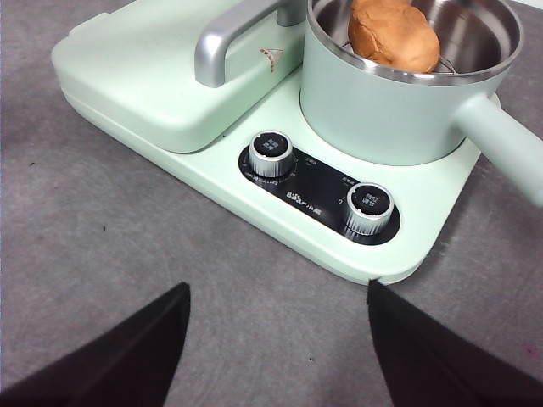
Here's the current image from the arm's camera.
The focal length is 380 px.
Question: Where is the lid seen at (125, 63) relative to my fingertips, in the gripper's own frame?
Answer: Left by 12.6 cm, up by 6.5 cm, forward by 23.2 cm.

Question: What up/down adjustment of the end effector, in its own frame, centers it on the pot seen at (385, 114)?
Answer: Up by 3.2 cm.

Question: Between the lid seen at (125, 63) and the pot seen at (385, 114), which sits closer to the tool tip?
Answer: The pot.

